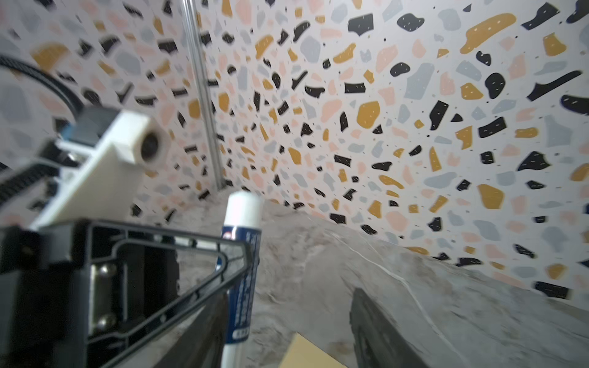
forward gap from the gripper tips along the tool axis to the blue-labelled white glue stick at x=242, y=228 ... 3.3 cm
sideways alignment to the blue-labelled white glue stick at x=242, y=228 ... Left by 2.6 cm
